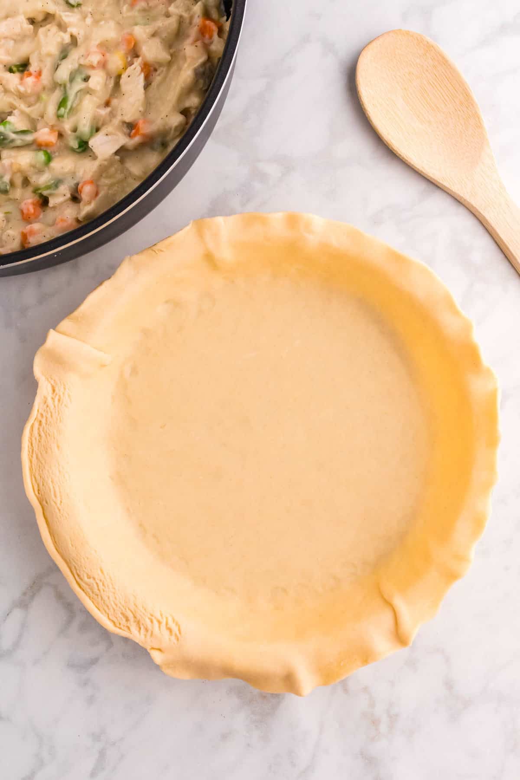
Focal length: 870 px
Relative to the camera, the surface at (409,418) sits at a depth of 46.8 cm.
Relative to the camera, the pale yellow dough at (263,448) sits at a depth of 47.4 cm.
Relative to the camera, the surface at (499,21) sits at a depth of 49.8 cm.
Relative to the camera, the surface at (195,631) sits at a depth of 45.3 cm.
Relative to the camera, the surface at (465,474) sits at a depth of 44.7 cm.
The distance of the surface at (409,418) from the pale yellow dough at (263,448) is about 8.0 cm.
